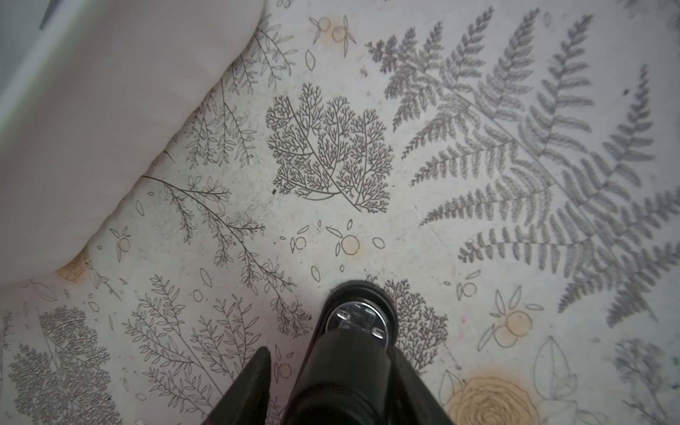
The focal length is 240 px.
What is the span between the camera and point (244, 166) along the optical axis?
127 millimetres

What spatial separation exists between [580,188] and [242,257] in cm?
15.9

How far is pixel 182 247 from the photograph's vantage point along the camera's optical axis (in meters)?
0.14

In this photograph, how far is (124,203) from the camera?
142 millimetres

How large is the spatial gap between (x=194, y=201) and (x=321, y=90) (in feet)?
0.29

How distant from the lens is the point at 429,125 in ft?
0.36

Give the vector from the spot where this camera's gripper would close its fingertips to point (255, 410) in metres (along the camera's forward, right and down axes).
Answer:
(-0.020, -0.022, 0.003)

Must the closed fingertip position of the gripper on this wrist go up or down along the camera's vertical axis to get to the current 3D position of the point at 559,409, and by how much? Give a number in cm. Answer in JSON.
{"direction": "down", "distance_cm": 2.6}

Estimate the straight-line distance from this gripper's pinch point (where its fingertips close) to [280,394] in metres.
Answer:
0.06

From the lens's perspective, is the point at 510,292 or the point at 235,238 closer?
the point at 510,292

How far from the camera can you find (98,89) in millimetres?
81

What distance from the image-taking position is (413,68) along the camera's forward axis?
0.11 m

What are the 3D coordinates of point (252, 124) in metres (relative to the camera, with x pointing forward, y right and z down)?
(0.125, -0.041, -0.048)

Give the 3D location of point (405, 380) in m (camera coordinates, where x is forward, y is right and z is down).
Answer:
(0.073, 0.023, 0.045)

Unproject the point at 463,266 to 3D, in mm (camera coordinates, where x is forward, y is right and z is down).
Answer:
(109, 61, 19)

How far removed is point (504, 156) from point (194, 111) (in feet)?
0.52

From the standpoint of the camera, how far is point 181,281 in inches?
5.39

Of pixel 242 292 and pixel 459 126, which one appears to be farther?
pixel 242 292

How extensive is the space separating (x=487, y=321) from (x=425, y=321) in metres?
0.03

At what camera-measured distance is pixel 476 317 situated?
109 mm

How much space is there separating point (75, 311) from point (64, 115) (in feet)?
0.45

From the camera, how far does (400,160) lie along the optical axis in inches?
4.43

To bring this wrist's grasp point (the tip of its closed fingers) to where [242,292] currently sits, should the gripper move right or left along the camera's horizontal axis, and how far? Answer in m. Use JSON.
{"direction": "left", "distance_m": 0.047}

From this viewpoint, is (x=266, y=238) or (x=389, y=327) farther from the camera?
(x=266, y=238)

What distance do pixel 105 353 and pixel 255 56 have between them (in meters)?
0.19
